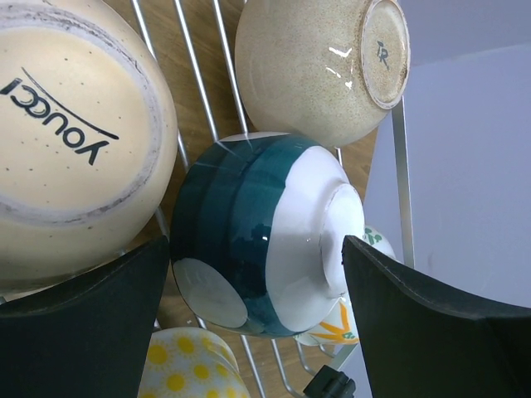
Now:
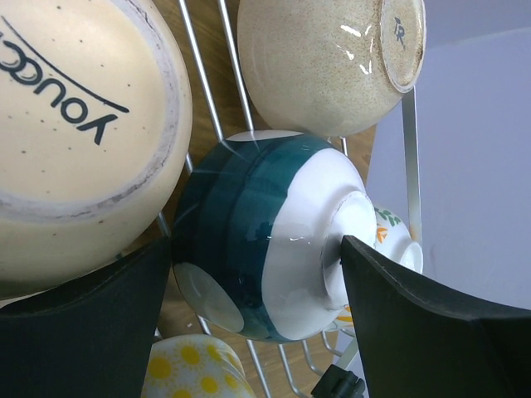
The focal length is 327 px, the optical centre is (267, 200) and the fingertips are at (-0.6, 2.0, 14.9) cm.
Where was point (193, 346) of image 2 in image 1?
[189, 337]
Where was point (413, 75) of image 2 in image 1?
[397, 93]
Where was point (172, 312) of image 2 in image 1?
[172, 308]
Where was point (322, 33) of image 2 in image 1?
[308, 56]
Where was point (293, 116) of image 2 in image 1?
[285, 129]
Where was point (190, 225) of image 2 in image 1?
[191, 219]
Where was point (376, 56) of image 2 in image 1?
[357, 77]
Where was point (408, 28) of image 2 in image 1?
[392, 50]
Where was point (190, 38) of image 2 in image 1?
[191, 57]
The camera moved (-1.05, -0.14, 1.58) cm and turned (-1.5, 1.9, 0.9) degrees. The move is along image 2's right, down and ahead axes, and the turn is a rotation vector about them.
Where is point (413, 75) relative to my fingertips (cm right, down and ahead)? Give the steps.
In image 1: (397, 93)
Lens distortion: small
Corrected for the turn = (397, 93) rotated by (1.5, -1.9, -0.9) degrees = (384, 83)
Parallax in x = 384 - 413 = -29 px
Pixels from centre = 384 - 267 = 117 px
Depth = (focal length * move right - pixels from centre * move ahead) / parallax = (327 * (-1.05) - 117 * 1.58) / (-29) = (-343.35 - 184.86) / (-29) = -528.21 / (-29) = 18.2 cm
Right of the camera = (x - centre x) * depth / focal length = (413 - 267) * 18.2 / 327 = 8.1 cm
Down from the camera = (y - centre y) * depth / focal length = (75 - 200) * 18.2 / 327 = -7.0 cm
Offset = (right, down, depth) - fingertips = (8.1, -7.0, 18.2) - (-0.6, 2.0, 14.9) = (8.7, -9.0, 3.3) cm
Is that point where the fingertips would close? no
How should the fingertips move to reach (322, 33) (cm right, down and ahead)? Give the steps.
In image 1: (308, 56)
Lens distortion: small
Corrected for the turn = (308, 56) rotated by (1.5, -1.9, -0.9) degrees = (295, 46)
Parallax in x = 295 - 322 = -27 px
Pixels from centre = 295 - 267 = 28 px
Depth = (focal length * move right - pixels from centre * move ahead) / parallax = (327 * (-1.05) - 28 * 1.58) / (-27) = (-343.35 - 44.24) / (-27) = -387.59 / (-27) = 14.4 cm
Right of the camera = (x - centre x) * depth / focal length = (322 - 267) * 14.4 / 327 = 2.4 cm
Down from the camera = (y - centre y) * depth / focal length = (33 - 200) * 14.4 / 327 = -7.4 cm
Offset = (right, down, depth) - fingertips = (2.4, -7.4, 14.4) - (-0.6, 2.0, 14.9) = (3.0, -9.4, -0.5) cm
Is that point where the fingertips would close? no
